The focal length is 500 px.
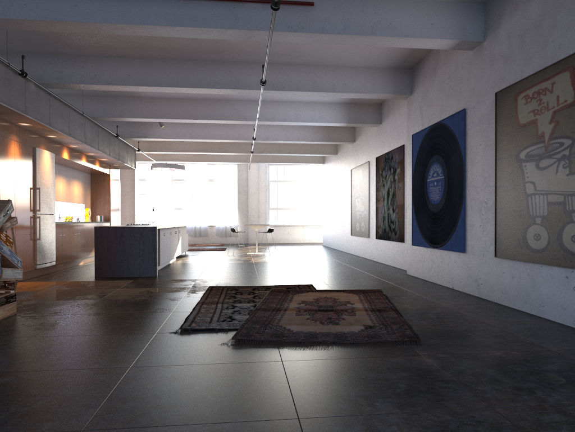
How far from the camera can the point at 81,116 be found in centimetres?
1051

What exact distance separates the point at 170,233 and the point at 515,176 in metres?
8.55

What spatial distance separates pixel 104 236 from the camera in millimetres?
9381

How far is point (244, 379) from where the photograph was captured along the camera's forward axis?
3.32 m

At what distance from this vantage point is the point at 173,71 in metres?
8.97

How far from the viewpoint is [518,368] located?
3566 mm

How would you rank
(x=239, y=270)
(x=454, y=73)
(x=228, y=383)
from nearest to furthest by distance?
(x=228, y=383) → (x=454, y=73) → (x=239, y=270)

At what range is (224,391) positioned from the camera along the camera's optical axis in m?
3.10

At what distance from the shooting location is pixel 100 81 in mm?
8800

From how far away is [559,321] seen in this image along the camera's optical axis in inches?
202

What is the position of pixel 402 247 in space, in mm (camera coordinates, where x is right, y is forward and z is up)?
(2046, 10862, -455)

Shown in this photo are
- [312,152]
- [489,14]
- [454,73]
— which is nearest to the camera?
[489,14]

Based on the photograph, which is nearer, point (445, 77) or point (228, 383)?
point (228, 383)

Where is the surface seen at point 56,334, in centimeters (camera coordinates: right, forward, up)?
(-237, 467, -101)

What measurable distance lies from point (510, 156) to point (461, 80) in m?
1.91

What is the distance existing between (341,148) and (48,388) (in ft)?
49.5

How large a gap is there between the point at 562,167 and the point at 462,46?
8.80ft

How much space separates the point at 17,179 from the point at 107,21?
3972mm

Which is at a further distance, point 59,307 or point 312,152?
point 312,152

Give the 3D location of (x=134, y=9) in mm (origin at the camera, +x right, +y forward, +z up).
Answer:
(-2139, 6099, 2658)

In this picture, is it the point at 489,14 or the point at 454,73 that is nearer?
the point at 489,14

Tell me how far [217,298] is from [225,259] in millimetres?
7119

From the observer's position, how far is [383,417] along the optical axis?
105 inches
